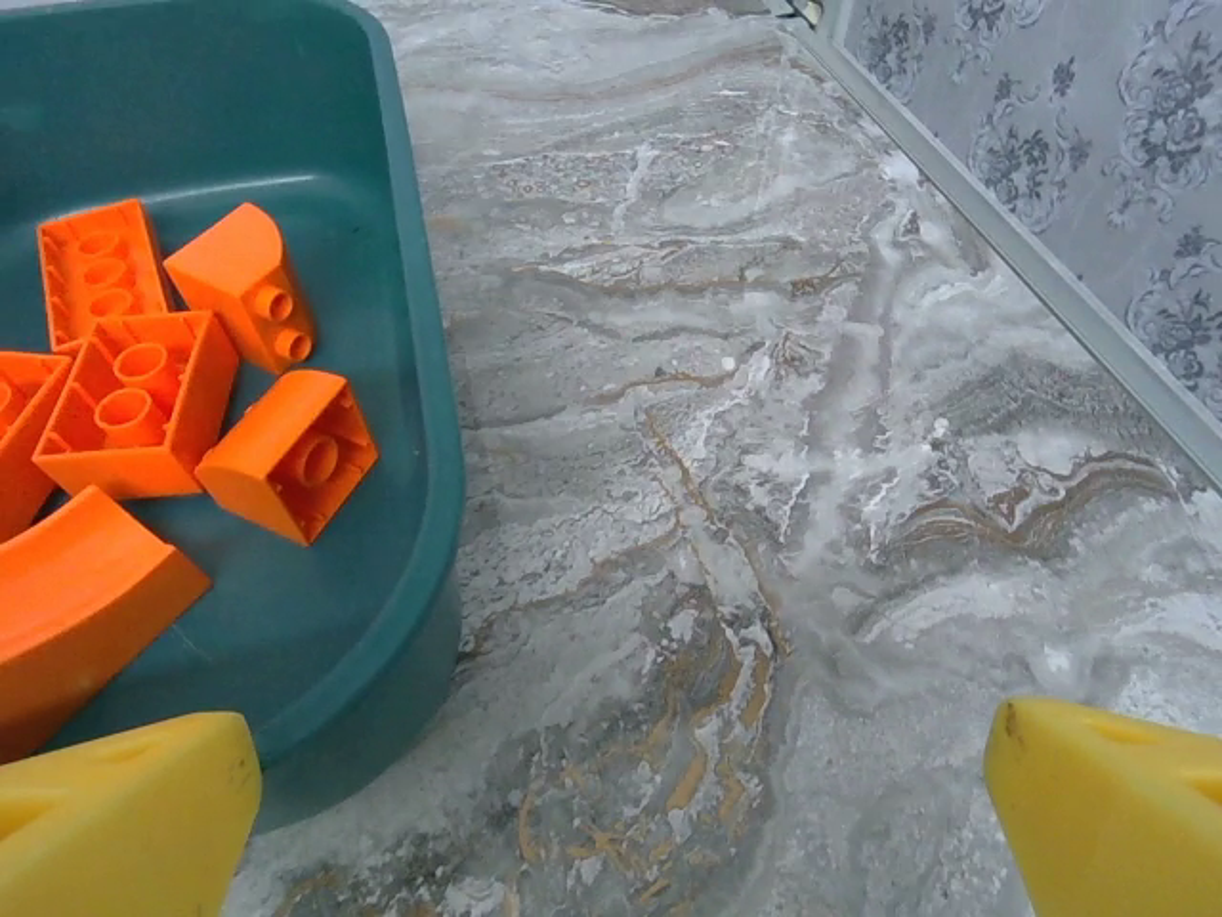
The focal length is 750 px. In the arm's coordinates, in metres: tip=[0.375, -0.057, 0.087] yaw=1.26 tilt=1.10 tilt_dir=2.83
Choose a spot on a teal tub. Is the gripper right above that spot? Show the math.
Teal tub: at (193, 106)
Going straight down, the gripper lands at: (623, 849)
Error right in the image ≈ -0.135 m
Error up in the image ≈ 0.211 m
Image right, in the arm's axes = (cos(yaw), sin(yaw)) = (cos(1.26), sin(1.26)) = (0.306, 0.952)
Image up, in the arm's axes = (-sin(yaw), cos(yaw)) = (-0.952, 0.306)
Move = error right × image right + error up × image up = -0.135 × (0.306, 0.952) + 0.211 × (-0.952, 0.306) = (-0.242, -0.064) m
Goal = tip + move = (0.375, -0.057) + (-0.242, -0.064) = (0.133, -0.121) m
Distance to move = √((-0.242)² + (-0.064)²) = 0.250 m
Lined up (within 0.02 m)? 0.250 ≥ 0.02, so no
